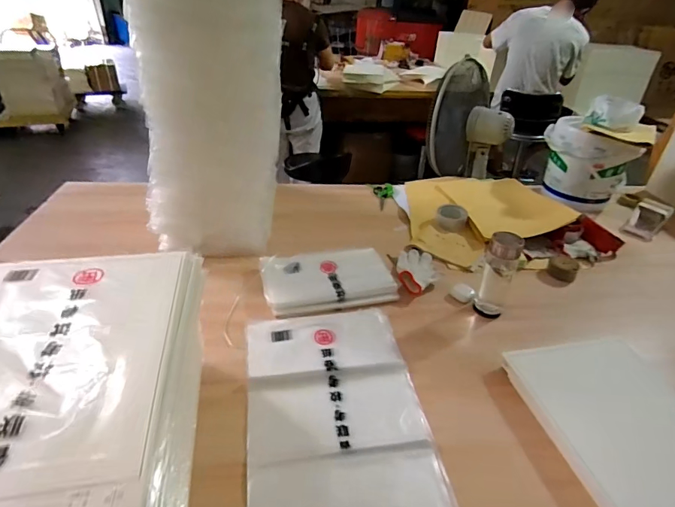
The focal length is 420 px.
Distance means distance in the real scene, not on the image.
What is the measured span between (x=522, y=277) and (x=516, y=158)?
1824 mm

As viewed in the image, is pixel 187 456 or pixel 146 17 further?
pixel 146 17

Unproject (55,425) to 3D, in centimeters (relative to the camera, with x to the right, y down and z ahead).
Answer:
(-25.6, 15.6, 38.4)

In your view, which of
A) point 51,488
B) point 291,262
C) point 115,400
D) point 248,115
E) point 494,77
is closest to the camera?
point 51,488

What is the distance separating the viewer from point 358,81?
8.371 feet

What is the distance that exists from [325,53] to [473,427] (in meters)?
2.006

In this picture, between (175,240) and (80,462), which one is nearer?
(80,462)

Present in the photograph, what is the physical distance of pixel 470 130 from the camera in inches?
59.54

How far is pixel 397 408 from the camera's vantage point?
0.715 metres

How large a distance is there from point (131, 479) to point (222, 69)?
2.452 ft

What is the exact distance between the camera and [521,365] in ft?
2.433

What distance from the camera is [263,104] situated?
88.9cm

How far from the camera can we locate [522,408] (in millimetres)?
742

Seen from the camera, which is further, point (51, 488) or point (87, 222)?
point (87, 222)

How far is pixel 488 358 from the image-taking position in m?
0.852

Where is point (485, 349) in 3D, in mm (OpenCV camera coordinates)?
(306, 198, 874)

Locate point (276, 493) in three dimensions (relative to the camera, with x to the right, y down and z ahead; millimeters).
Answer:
(-87, 342, 602)

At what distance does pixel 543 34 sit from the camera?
7.141ft

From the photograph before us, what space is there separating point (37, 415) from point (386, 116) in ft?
8.476

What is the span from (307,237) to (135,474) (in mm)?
902

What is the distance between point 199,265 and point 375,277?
44.9cm

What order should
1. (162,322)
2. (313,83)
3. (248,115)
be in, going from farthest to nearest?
(313,83) > (248,115) > (162,322)

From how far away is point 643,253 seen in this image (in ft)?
3.959
